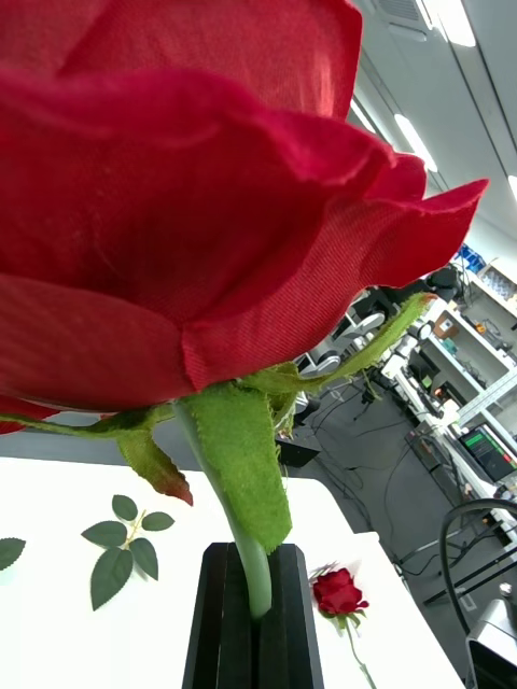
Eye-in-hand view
nearer of point column 333, row 603 and point column 485, row 449:
Point column 333, row 603
point column 381, row 293 → point column 369, row 556 length:
1.68 metres
measured depth of point column 369, row 556:
0.78 metres
farther object (point column 288, row 464 | point column 408, row 146):
Point column 408, row 146
